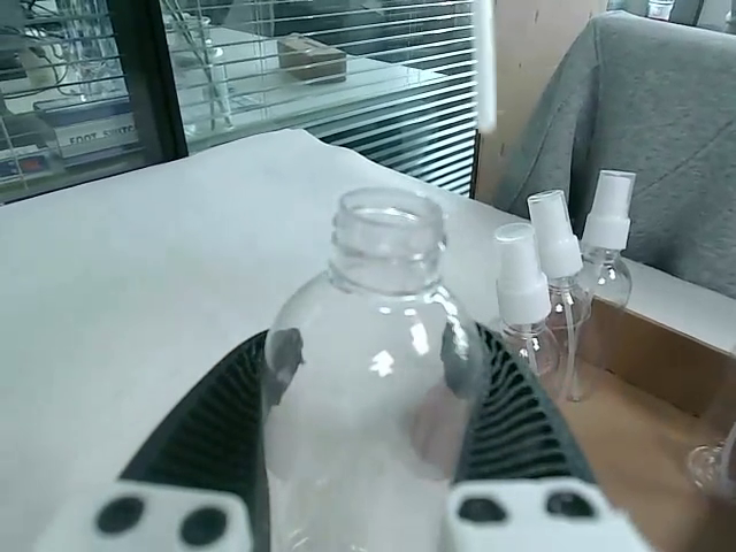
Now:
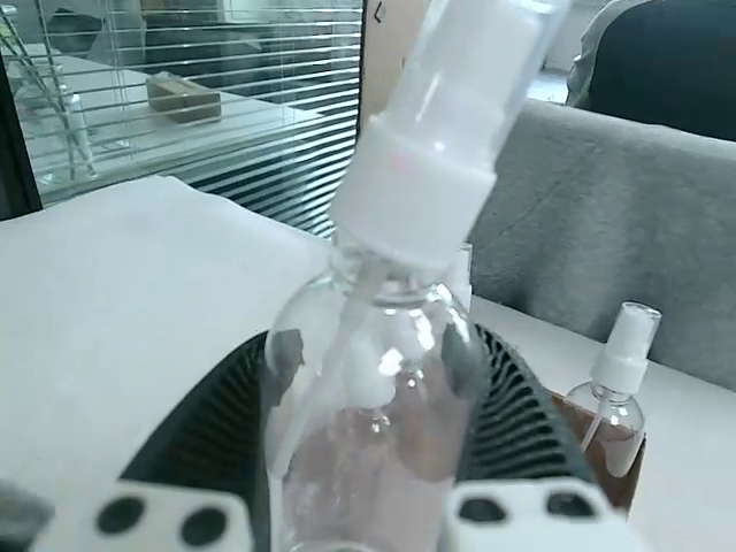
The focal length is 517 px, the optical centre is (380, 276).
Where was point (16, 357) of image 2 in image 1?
[166, 276]
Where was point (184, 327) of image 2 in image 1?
[313, 262]
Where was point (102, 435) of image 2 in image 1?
hidden
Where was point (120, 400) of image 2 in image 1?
[256, 321]
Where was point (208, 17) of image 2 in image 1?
out of view
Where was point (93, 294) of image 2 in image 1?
[232, 229]
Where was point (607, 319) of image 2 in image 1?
out of view
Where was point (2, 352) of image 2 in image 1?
[154, 271]
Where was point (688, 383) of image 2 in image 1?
out of view
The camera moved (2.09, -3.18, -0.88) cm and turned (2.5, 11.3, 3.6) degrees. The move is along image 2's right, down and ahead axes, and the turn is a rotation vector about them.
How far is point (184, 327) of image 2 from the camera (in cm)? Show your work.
In image 1: (313, 262)
Lens distortion: small
Without the rotation = (313, 262) rotated by (-2.5, -11.3, -3.6) degrees = (205, 292)
Shift in y = 292 − 327 = -35 px
Pixels from centre = 292 − 276 = 16 px
Depth = (focal length × move down − pixels from centre × move ahead) / shift = (517 × (-3.18) − 16 × (-0.88)) / (-35) = (-1644.06 − (-14.08)) / (-35) = -1629.98 / (-35) = 46.6 cm
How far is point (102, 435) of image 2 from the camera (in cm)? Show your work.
In image 1: hidden, so can't triangulate
Estimated depth ≈ 35.8 cm
